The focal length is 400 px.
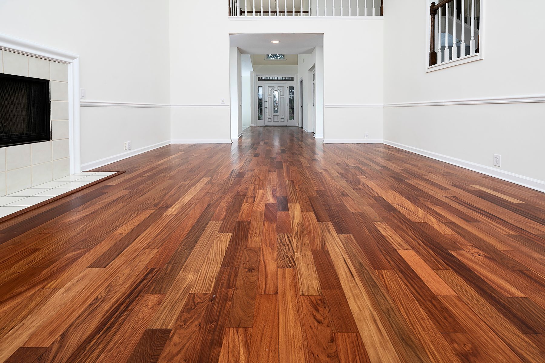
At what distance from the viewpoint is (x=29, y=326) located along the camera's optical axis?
117cm

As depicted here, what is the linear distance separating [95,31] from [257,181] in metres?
2.72

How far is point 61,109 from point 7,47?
894mm

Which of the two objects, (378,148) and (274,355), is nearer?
(274,355)

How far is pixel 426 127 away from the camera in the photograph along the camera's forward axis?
5.64 m

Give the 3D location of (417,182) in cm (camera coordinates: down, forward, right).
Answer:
(1, 360, 131)

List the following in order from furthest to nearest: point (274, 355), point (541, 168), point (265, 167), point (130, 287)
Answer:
point (265, 167), point (541, 168), point (130, 287), point (274, 355)

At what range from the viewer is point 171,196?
3.05 meters

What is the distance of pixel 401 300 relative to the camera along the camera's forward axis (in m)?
1.33

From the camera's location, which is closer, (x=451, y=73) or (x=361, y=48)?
(x=451, y=73)

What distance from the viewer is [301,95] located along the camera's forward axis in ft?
54.5

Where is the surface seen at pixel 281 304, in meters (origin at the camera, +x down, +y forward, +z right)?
(0.40, 1.31, 0.03)

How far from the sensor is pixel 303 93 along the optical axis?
12.8 meters

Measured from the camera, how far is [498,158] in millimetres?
3797

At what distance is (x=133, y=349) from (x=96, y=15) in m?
4.59

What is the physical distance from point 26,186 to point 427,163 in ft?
14.0

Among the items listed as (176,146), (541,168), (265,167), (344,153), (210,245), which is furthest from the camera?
(176,146)

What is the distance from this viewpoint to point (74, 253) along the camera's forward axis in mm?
1792

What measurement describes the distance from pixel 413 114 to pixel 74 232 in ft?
17.5

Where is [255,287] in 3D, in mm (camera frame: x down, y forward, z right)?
(383, 1437, -63)

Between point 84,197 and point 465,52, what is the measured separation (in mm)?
5547

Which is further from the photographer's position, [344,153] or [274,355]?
[344,153]

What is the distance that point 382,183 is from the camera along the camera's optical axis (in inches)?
141
